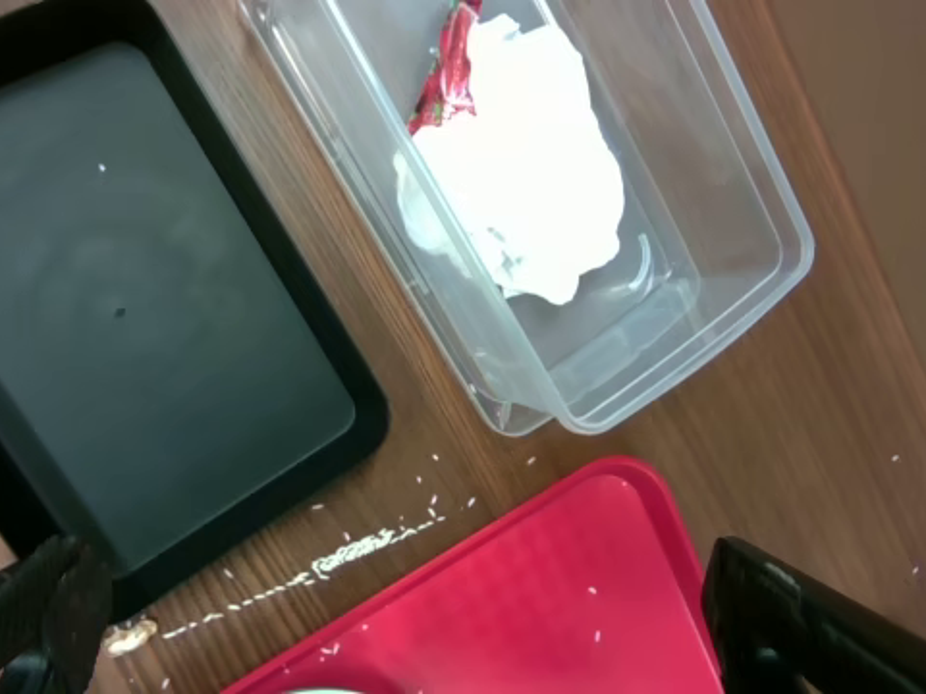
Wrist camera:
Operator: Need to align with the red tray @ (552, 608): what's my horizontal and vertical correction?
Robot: Right by 3.8 inches / down by 10.1 inches
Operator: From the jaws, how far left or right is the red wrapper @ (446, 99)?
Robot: Right by 0.9 inches
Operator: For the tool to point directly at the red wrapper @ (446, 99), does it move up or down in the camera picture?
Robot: Up
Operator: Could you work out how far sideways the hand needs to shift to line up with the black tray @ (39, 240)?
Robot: Left by 7.4 inches
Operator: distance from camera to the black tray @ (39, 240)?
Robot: About 12.6 inches
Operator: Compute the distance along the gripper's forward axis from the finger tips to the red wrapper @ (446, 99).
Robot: About 12.5 inches
